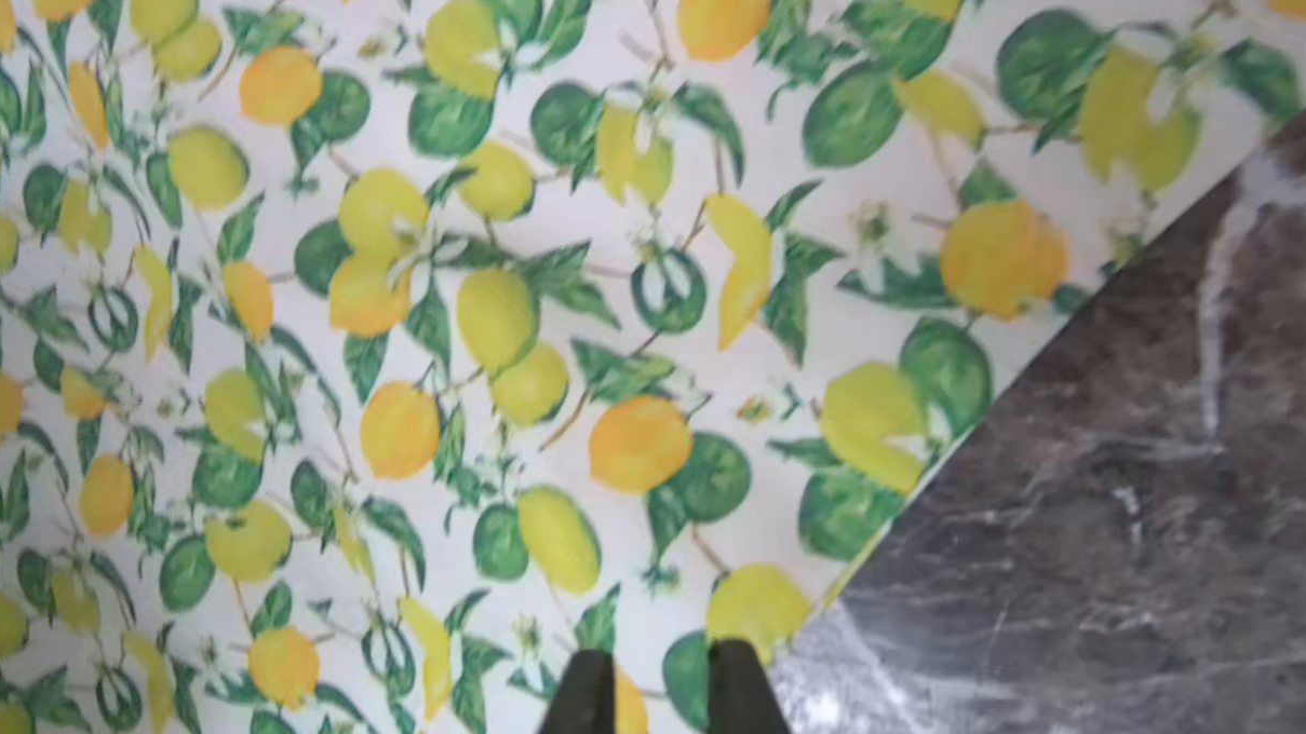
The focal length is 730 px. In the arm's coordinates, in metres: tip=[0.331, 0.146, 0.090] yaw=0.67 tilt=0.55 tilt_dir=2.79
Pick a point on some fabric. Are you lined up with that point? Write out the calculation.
Fabric: pixel (529, 67)
Going straight down, the gripper lands at: (750, 517)
Gap right in the picture ≈ -0.058 m
Gap up in the picture ≈ 0.099 m
Picture right, in the arm's axes = (cos(yaw), sin(yaw)) = (cos(0.67), sin(0.67)) = (0.784, 0.621)
Picture up, in the arm's axes = (-sin(yaw), cos(yaw)) = (-0.621, 0.784)
Move = gap right × picture right + gap up × picture up = -0.058 × (0.784, 0.621) + 0.099 × (-0.621, 0.784) = (-0.107, 0.042) m
New position = tip + move = (0.331, 0.146) + (-0.107, 0.042) = (0.224, 0.188) m
Distance to move = √((-0.107)² + 0.042²) = 0.115 m
Lined up (within 0.02 m)? 0.115 ≥ 0.02, so no
